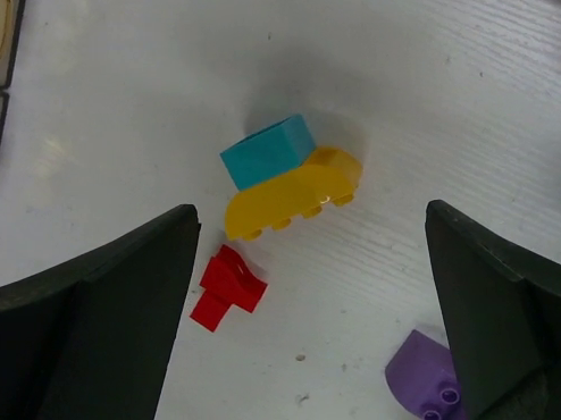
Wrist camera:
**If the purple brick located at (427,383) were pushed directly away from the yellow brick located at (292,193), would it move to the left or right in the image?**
right

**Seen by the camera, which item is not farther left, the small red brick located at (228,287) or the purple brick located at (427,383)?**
the purple brick

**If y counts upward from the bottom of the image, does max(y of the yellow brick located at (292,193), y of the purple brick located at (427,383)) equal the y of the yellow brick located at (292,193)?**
yes

